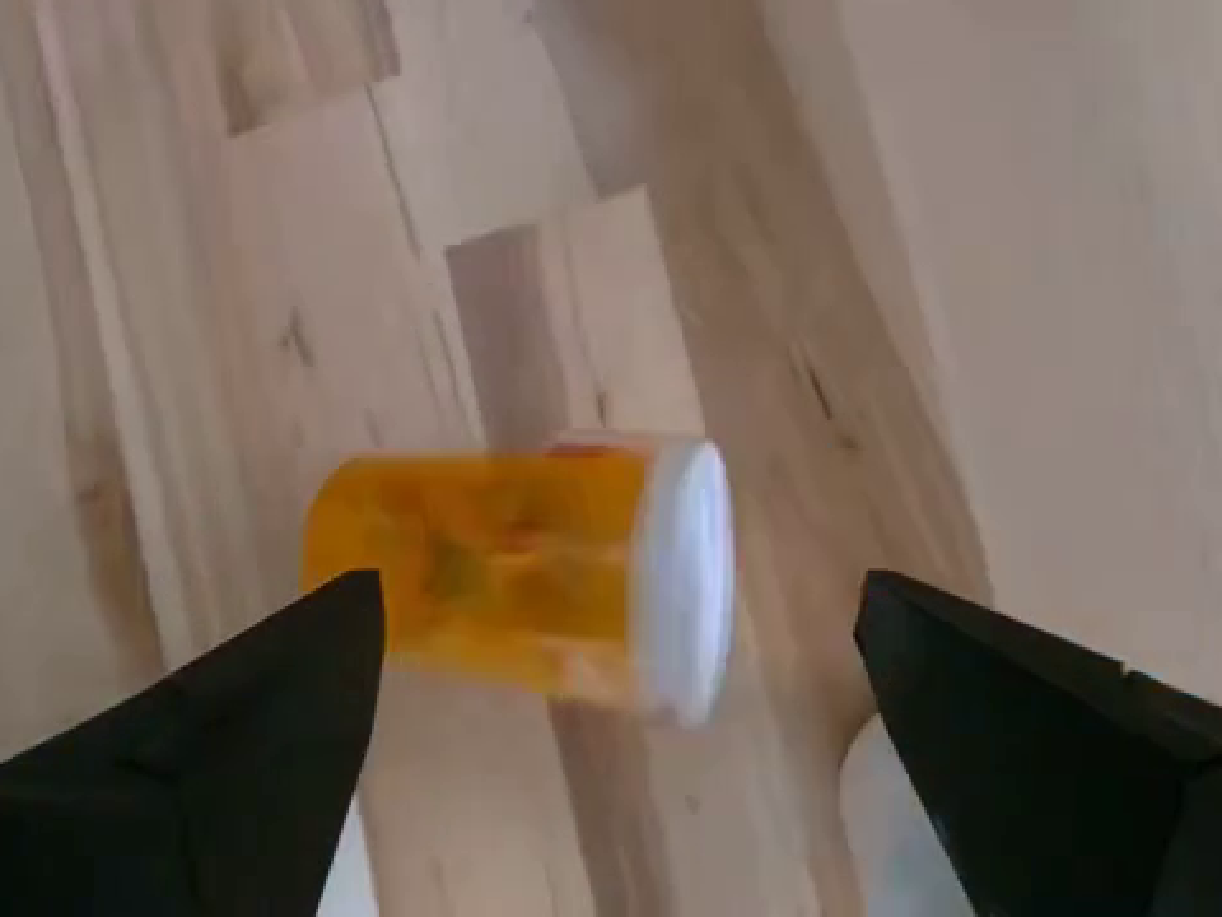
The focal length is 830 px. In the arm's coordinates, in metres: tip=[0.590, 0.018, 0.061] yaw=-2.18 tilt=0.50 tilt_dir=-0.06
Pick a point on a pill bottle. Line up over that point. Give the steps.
Pill bottle: at (520, 574)
Going straight down, the gripper lands at: (656, 589)
Offset right in the image ~ -0.022 m
Offset up in the image ~ 0.002 m
Image right, in the arm's axes = (cos(yaw), sin(yaw)) = (cos(-2.18), sin(-2.18)) = (-0.572, -0.820)
Image up, in the arm's axes = (-sin(yaw), cos(yaw)) = (0.820, -0.572)
Move = offset right * image right + offset up * image up = -0.022 * (-0.572, -0.820) + 0.002 * (0.820, -0.572) = (0.014, 0.017) m
Goal = tip + move = (0.590, 0.018) + (0.014, 0.017) = (0.604, 0.035) m
Length of the move = sqrt(0.014**2 + 0.017**2) = 0.022 m
Already lined up (within 0.02 m)? 0.022 >= 0.02, so no
